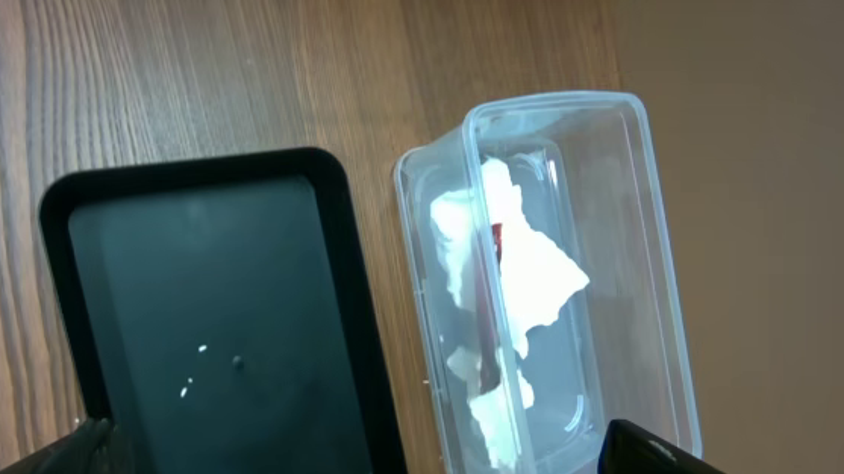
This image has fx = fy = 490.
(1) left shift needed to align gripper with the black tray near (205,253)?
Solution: Yes.
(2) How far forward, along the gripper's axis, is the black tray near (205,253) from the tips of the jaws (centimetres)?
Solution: Roughly 24.0 cm.
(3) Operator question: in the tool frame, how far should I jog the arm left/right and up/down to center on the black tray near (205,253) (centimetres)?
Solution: Left by 11.1 cm, down by 6.6 cm.
